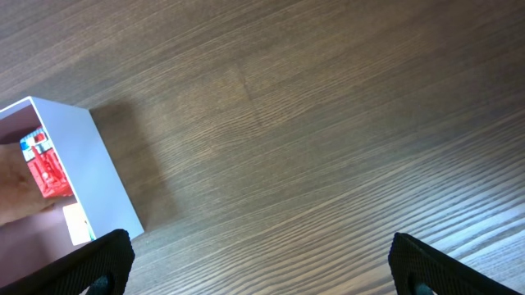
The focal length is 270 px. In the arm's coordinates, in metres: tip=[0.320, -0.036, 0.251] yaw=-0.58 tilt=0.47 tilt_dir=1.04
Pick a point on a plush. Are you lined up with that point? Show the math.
Plush: pixel (22, 201)
Where the gripper would land: (265, 179)
Error right in the picture ≈ -0.286 m
Error up in the picture ≈ -0.022 m
Picture right, in the arm's axes = (cos(yaw), sin(yaw)) = (cos(-0.58), sin(-0.58)) = (0.836, -0.548)
Picture up, in the arm's axes = (-sin(yaw), cos(yaw)) = (0.548, 0.836)
Move = error right × picture right + error up × picture up = -0.286 × (0.836, -0.548) + (-0.022) × (0.548, 0.836) = (-0.251, 0.138) m
Target = tip + move = (0.320, -0.036) + (-0.251, 0.138) = (0.069, 0.102) m
Distance to move = √((-0.251)² + 0.138²) = 0.286 m
Lined up (within 0.02 m)? 0.286 ≥ 0.02, so no
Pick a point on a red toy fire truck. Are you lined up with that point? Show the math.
Red toy fire truck: pixel (47, 173)
Where the gripper would land: (265, 179)
Error right in the picture ≈ -0.248 m
Error up in the picture ≈ 0.011 m
Picture right, in the arm's axes = (cos(yaw), sin(yaw)) = (cos(-0.58), sin(-0.58)) = (0.836, -0.548)
Picture up, in the arm's axes = (-sin(yaw), cos(yaw)) = (0.548, 0.836)
Move = error right × picture right + error up × picture up = -0.248 × (0.836, -0.548) + 0.011 × (0.548, 0.836) = (-0.201, 0.145) m
Target = tip + move = (0.320, -0.036) + (-0.201, 0.145) = (0.119, 0.109) m
Distance to move = √((-0.201)² + 0.145²) = 0.248 m
Lined up (within 0.02 m)? 0.248 ≥ 0.02, so no
